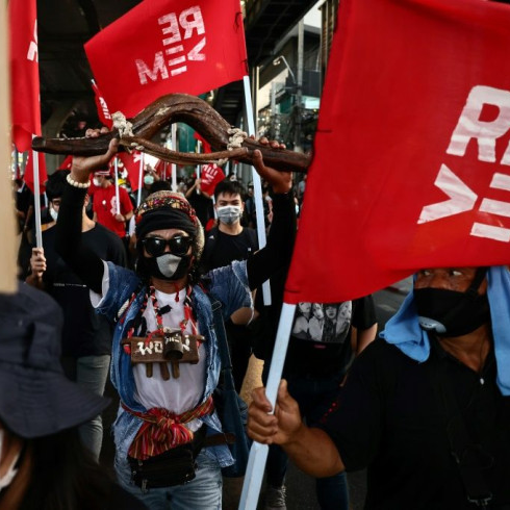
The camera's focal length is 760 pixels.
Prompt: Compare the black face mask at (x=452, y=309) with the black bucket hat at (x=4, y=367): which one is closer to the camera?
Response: black bucket hat

